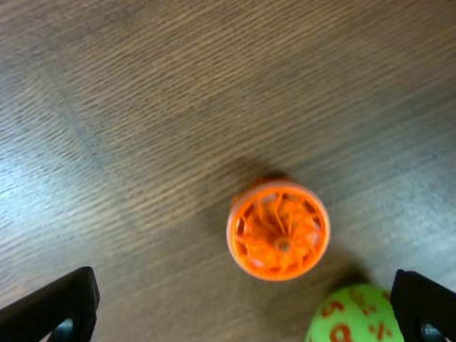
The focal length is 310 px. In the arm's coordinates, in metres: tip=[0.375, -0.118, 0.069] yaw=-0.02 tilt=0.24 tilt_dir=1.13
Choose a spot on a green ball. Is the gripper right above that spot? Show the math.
Green ball: at (353, 318)
Going straight down, the gripper lands at: (241, 218)
Gap right in the picture: about 0.052 m
Gap up in the picture: about -0.045 m
Picture right, in the arm's axes = (cos(yaw), sin(yaw)) = (cos(-0.02), sin(-0.02)) = (1.000, -0.020)
Picture up, in the arm's axes = (-sin(yaw), cos(yaw)) = (0.020, 1.000)
Move = gap right * picture right + gap up * picture up = 0.052 * (1.000, -0.020) + (-0.045) * (0.020, 1.000) = (0.051, -0.046) m
Goal = tip + move = (0.375, -0.118) + (0.051, -0.046) = (0.426, -0.164) m
Length of the move = sqrt(0.051^2 + (-0.046)^2) = 0.069 m
Lined up (within 0.02 m)? 0.069 >= 0.02, so no
